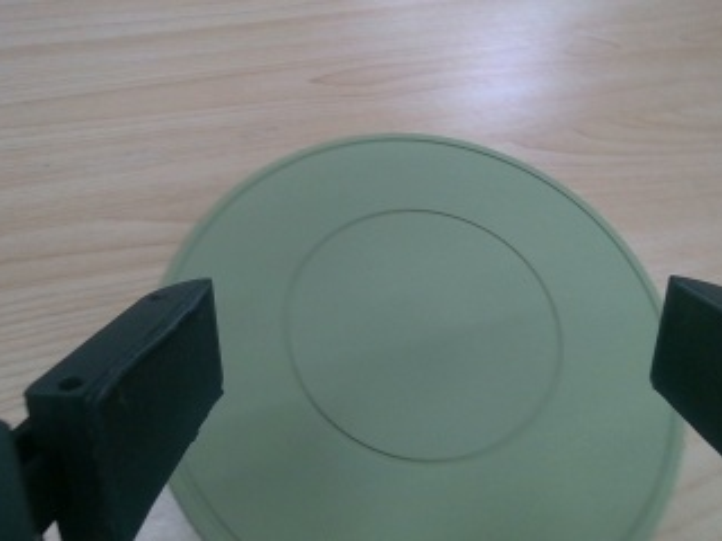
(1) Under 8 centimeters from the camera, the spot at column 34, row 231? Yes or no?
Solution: No
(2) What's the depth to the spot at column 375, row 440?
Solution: Approx. 12.8 centimeters
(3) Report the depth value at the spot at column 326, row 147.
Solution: Approx. 18.7 centimeters
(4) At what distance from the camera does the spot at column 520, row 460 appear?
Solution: Approx. 12.7 centimeters
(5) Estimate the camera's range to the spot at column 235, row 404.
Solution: Approx. 13.2 centimeters
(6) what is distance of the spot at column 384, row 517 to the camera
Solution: Approx. 11.9 centimeters
